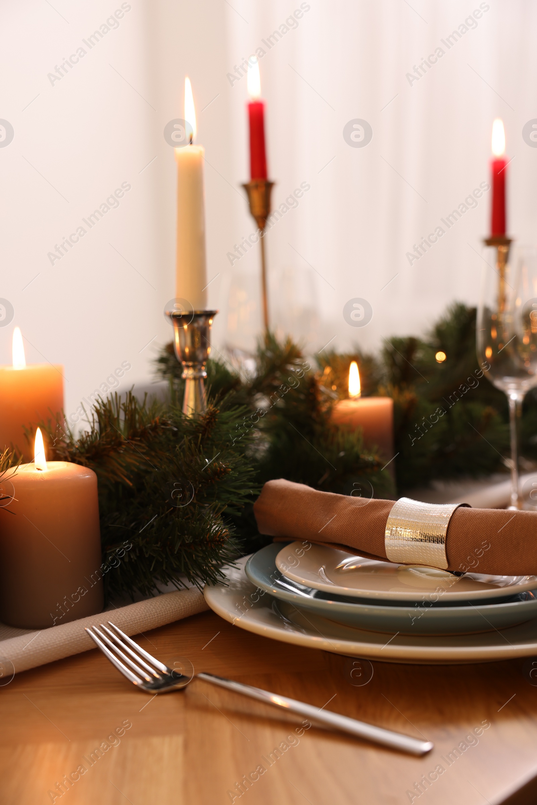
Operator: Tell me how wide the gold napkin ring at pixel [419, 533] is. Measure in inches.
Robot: 1.8 in.
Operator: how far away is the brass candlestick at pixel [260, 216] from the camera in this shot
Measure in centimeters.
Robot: 93.2 cm.
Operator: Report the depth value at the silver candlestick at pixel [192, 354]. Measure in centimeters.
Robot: 76.8 cm.
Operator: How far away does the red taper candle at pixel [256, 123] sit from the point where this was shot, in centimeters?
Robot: 92.5 cm.
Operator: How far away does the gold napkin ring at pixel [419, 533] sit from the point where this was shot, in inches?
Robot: 25.9 in.
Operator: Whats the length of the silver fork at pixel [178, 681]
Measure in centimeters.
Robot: 21.4 cm.
